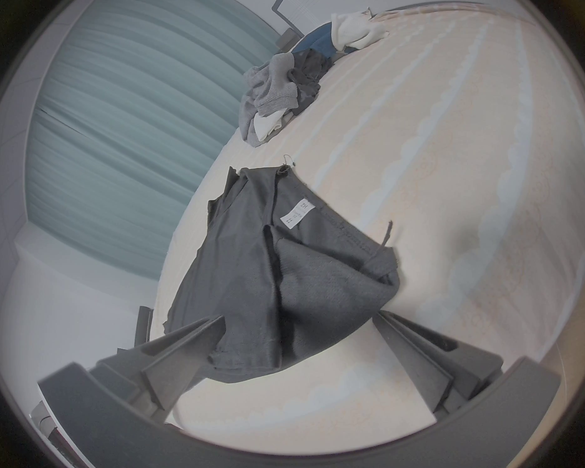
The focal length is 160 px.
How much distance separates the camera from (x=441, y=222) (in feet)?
0.242

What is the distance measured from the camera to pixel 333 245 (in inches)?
4.83

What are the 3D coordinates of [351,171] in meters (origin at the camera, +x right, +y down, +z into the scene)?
(0.054, -0.058, 0.140)

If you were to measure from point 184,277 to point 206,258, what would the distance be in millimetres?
173

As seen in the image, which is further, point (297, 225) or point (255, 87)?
point (255, 87)

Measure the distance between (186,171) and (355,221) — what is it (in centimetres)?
173.2

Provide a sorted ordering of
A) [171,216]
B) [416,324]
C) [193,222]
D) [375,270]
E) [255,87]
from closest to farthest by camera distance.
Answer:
[416,324]
[375,270]
[255,87]
[193,222]
[171,216]

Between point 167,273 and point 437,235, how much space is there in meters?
1.072

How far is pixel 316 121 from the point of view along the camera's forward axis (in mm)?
226

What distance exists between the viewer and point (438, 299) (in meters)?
0.063

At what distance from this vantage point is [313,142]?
0.670ft

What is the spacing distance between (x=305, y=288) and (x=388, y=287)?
0.058 metres

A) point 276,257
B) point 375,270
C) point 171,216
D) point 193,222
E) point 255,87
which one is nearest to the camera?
point 375,270

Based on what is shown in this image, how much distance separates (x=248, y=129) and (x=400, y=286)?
47.9cm

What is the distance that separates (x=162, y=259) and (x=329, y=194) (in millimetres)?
2499

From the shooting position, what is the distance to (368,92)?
16.6cm

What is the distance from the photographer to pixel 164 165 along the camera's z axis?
3.975 feet

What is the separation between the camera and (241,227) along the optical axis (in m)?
0.245

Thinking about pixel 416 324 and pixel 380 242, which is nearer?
pixel 416 324

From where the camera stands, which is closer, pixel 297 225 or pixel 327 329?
pixel 327 329

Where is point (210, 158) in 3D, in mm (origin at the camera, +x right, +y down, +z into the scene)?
(-786, -715, 1366)

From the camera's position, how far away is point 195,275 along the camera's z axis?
33.2 cm

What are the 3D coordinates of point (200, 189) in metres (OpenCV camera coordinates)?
(-0.609, -0.295, 0.964)
